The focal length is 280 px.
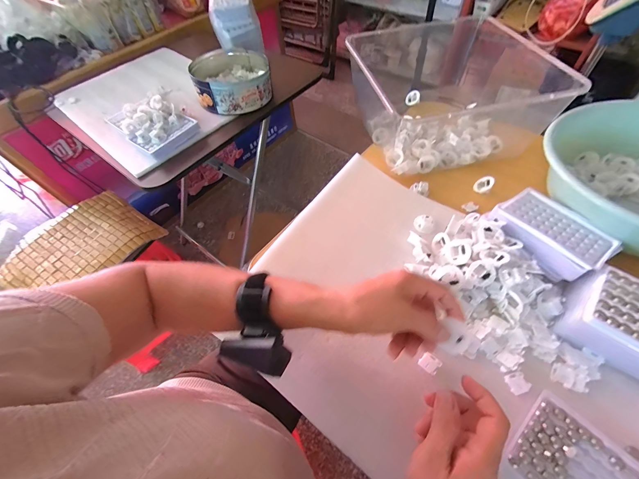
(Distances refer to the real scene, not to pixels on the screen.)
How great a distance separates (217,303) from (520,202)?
0.439 meters

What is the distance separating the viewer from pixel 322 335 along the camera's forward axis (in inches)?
14.17

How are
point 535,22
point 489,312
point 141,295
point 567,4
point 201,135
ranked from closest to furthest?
1. point 141,295
2. point 489,312
3. point 201,135
4. point 567,4
5. point 535,22

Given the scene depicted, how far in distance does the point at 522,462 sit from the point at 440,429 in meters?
0.114

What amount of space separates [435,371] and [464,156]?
0.384 metres

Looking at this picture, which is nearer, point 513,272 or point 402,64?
point 513,272

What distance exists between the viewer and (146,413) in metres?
0.204

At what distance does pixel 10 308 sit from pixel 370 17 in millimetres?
2682

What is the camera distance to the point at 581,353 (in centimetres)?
32.4

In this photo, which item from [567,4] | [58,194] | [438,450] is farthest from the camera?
[567,4]

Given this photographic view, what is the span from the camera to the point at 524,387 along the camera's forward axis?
1.011ft

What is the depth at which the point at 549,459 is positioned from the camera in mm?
270

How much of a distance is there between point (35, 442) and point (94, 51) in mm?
1140

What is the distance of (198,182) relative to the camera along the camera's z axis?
1383 mm

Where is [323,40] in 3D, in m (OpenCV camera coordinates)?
(0.026, -1.349, 1.881)

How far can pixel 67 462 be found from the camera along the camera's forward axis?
15.6 centimetres

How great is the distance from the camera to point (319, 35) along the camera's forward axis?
6.164ft

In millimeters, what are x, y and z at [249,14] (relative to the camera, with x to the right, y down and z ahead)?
(-192, -617, 761)

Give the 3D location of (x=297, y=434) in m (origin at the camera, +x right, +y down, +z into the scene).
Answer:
(-0.070, 0.625, 0.890)

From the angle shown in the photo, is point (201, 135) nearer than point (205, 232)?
Yes

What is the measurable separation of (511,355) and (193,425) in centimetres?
34.1

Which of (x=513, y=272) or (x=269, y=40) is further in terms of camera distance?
(x=269, y=40)

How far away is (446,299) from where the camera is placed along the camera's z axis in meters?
0.276
